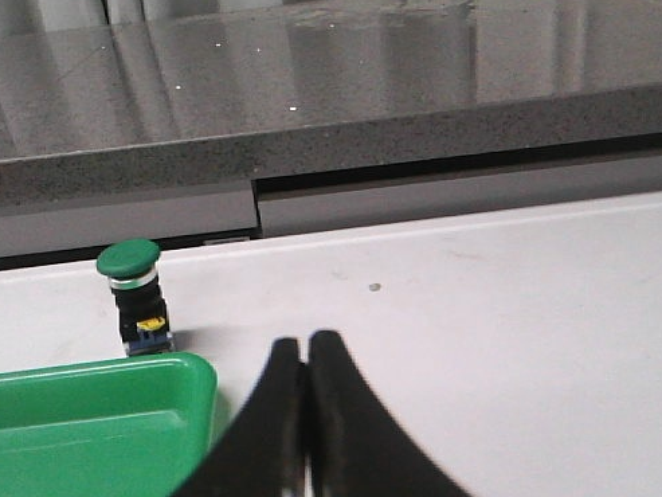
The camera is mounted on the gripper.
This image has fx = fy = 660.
Query: what is the distance from camera to point column 531, row 132 minus the distance to point column 508, row 312
Result: 7.6 centimetres
Query: Checking: how far is point column 73, row 276 from my camera right now?
Result: 53.5 centimetres
Query: Relative to the camera, is point column 326, row 179 farther off than point column 190, row 418?
Result: yes
Query: What's the camera's distance to point column 83, row 421?
Result: 38.7 centimetres
Query: Looking at this photo, what's the depth of point column 435, row 359?
Result: 40.7 centimetres
Query: What is the direct line distance between point column 83, row 421 and point column 326, row 179?
Result: 27.7 centimetres
Query: Now find how far point column 531, row 132 is from point column 508, row 312.
Result: 15.7 centimetres
